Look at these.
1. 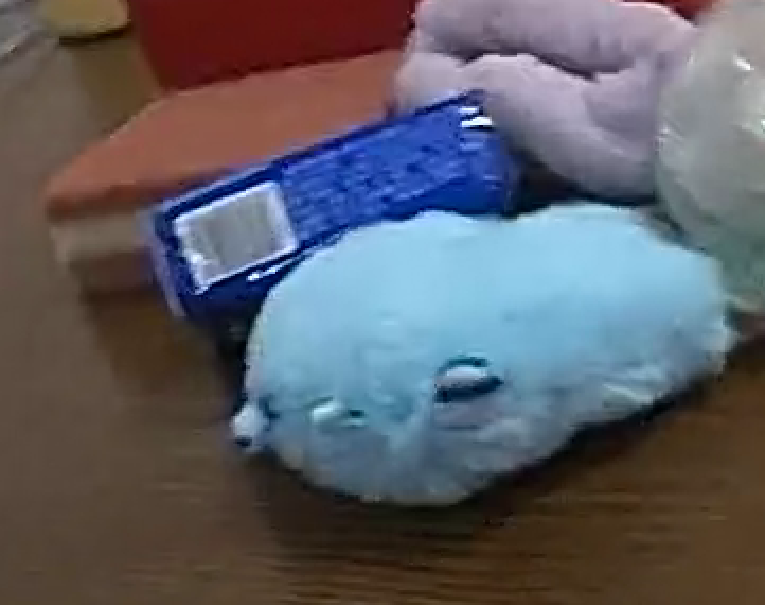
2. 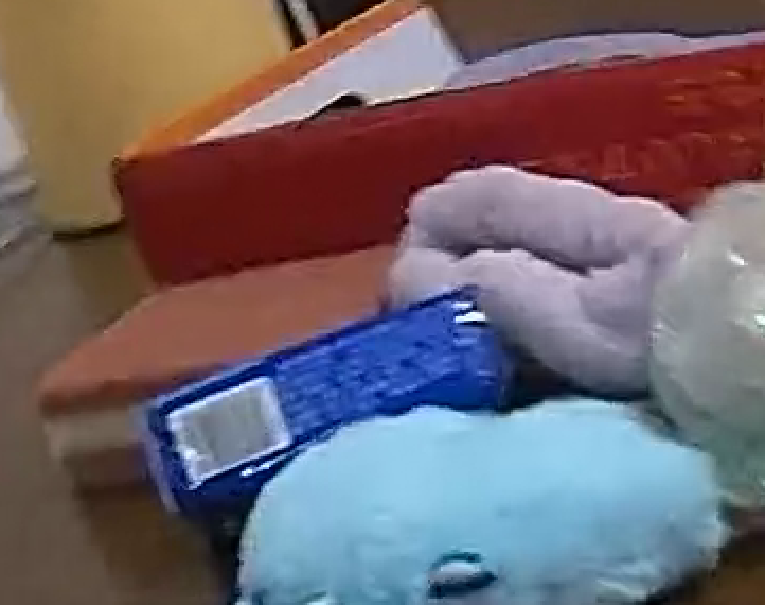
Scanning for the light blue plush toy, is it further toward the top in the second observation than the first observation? no
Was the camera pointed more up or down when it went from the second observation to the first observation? down
